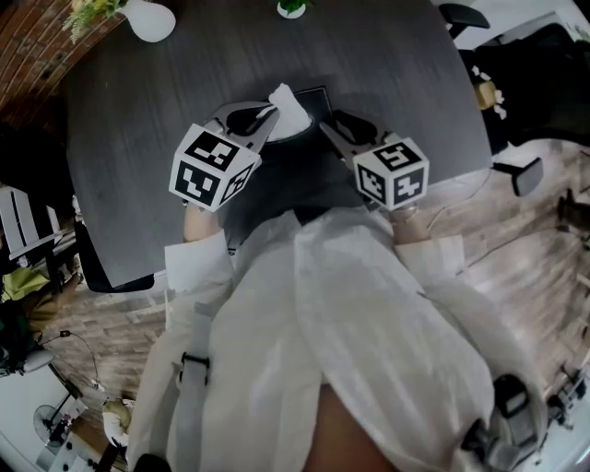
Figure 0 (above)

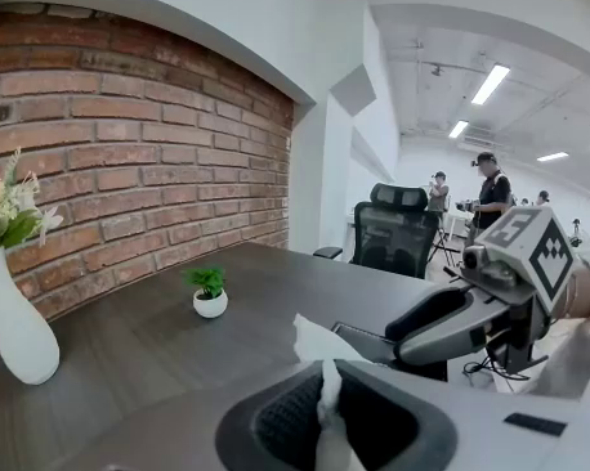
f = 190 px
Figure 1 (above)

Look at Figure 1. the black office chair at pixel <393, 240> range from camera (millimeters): 1091
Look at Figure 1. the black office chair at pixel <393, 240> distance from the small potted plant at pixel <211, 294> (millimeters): 1068
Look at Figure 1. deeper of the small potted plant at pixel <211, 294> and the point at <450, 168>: point at <450, 168>
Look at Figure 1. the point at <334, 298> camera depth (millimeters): 422
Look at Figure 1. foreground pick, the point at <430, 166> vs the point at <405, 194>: point at <405, 194>
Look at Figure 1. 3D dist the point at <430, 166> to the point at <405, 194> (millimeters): 4413
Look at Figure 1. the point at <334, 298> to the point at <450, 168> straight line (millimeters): 5546
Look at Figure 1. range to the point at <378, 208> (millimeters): 1184
